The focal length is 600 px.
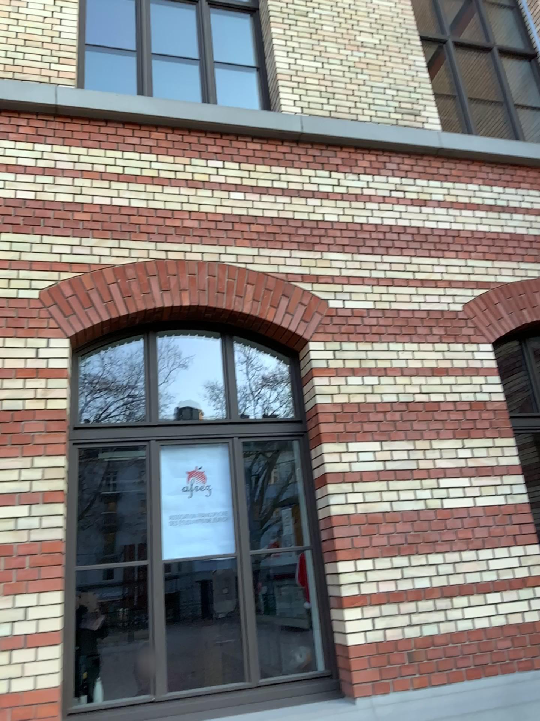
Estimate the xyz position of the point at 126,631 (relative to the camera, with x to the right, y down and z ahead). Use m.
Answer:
(-0.89, 1.74, 3.74)

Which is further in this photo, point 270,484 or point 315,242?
point 315,242

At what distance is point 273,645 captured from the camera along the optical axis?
154 inches

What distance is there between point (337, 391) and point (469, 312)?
4.49 ft

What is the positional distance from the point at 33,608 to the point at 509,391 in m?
3.59

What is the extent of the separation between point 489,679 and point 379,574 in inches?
37.2

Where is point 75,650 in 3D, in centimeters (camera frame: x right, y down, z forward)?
(-111, 171, 343)

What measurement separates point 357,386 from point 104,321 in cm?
186

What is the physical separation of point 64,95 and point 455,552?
4438mm

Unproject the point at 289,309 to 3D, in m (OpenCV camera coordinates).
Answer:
(0.16, -0.32, 4.49)

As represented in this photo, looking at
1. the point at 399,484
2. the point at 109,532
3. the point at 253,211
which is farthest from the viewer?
the point at 253,211

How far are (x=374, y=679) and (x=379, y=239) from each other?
10.5 ft

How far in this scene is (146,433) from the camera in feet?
13.4

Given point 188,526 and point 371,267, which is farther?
point 371,267

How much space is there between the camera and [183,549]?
3.99m

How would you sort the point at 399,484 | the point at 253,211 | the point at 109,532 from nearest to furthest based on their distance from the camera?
the point at 109,532 < the point at 399,484 < the point at 253,211

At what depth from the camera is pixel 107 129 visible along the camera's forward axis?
4.66 m

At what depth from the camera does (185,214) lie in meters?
4.55

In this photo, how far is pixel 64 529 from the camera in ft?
11.6

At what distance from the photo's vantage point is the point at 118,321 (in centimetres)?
414

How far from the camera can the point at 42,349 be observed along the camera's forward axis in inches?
154

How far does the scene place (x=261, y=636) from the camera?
12.8ft
